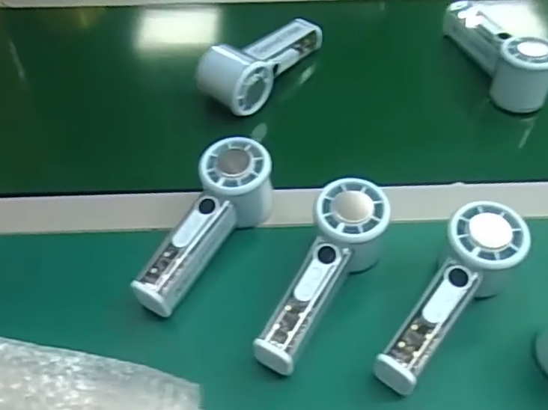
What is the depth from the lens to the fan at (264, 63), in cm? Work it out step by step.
Edge pixels: (302, 18), (220, 103)
Real size parallel to the image plane ≈ 12.3 cm
Size in the image = √((302 − 220)² + (103 − 18)²) = 118 px
Focal length ≈ 570 px
Depth = focal length × real size / size in the image = 570 × 12.3 / 118 = 59.4 cm
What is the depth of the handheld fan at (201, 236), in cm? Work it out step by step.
Edge pixels: (259, 143), (161, 317)
Real size parallel to the image plane ≈ 16.4 cm
Size in the image = √((259 − 161)² + (317 − 143)²) = 200 px
Depth = focal length × real size / size in the image = 570 × 16.4 / 200 = 46.7 cm
